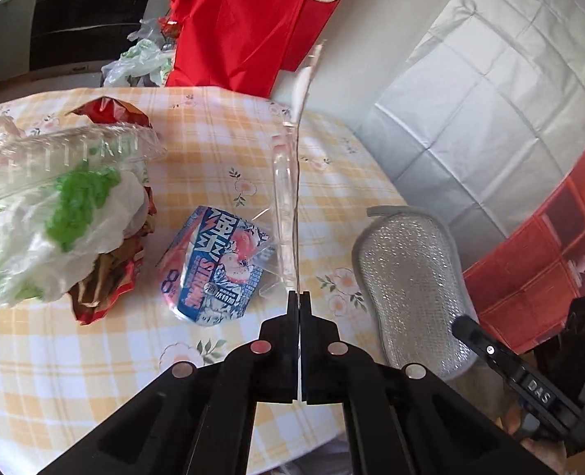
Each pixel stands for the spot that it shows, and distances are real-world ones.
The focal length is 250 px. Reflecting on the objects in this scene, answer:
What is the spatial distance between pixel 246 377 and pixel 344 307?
23.7 cm

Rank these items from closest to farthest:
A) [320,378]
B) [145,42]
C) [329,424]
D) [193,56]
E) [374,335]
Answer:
[320,378] → [329,424] → [374,335] → [193,56] → [145,42]

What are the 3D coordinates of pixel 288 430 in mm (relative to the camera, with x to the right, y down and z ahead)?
(-5, 173, 177)

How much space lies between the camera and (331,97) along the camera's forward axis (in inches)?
22.50

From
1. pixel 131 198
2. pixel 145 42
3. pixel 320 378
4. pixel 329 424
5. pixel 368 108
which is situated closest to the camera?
pixel 320 378

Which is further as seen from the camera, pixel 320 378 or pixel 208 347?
pixel 208 347

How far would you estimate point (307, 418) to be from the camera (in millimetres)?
191

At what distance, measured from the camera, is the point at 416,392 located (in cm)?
5.5

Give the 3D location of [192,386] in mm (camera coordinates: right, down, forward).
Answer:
(-29, 43, 60)

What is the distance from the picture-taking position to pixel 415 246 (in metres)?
0.199

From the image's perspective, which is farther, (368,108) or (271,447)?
(368,108)

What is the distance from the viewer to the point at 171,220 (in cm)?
24.9

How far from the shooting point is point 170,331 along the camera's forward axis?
18.9 cm

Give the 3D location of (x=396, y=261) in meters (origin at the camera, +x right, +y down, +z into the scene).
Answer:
(0.092, 0.021, 0.209)

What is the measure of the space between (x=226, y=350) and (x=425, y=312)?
6.94 inches

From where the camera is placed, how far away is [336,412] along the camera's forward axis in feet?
0.669

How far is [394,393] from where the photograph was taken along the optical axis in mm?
62

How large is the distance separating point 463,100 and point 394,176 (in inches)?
12.55

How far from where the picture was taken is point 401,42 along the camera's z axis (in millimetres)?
455

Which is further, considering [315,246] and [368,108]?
[368,108]

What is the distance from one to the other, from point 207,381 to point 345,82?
2.165ft

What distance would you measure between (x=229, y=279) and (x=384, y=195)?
1.251 feet

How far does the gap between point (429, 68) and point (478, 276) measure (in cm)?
66.3
